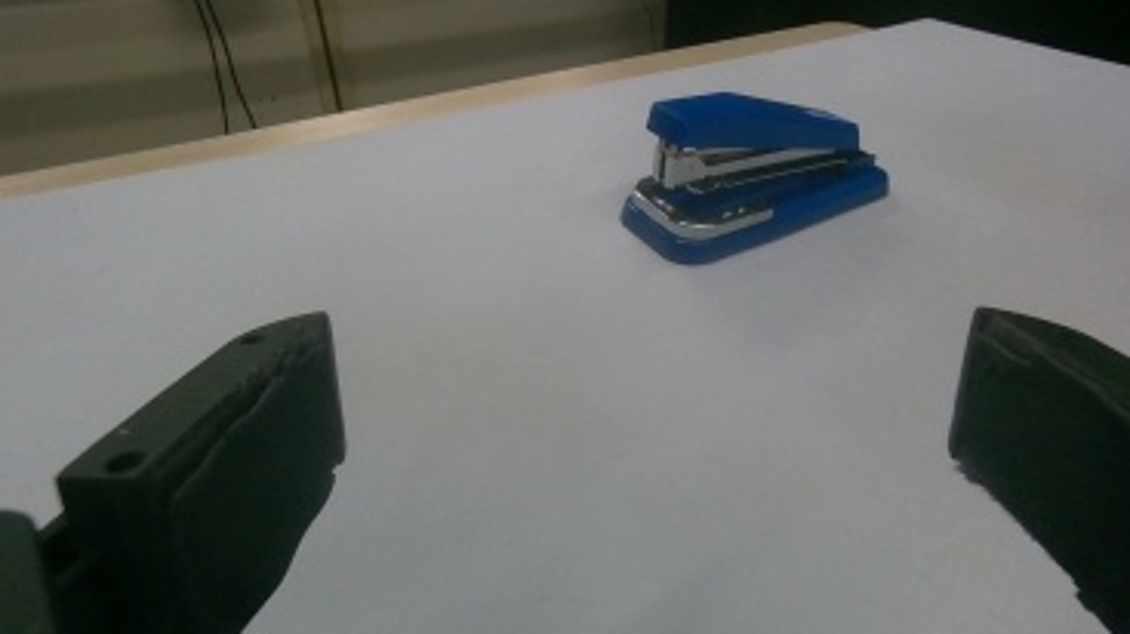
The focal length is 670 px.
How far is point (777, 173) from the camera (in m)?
0.304
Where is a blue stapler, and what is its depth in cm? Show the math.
Position in the image: (762, 167)
Endpoints: (627, 202), (850, 123)
Size in pixels = √((850 - 627)² + (202 - 123)²) = 237 px
Actual size ≈ 11.3 cm
Distance = focal length × actual size / size in pixels = 670 × 11.3 / 237 = 31.9 cm
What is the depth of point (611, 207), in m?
0.327
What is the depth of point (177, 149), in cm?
44.1
